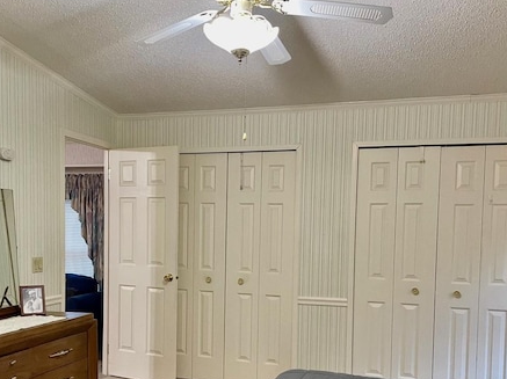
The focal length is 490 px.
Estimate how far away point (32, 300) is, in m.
3.20
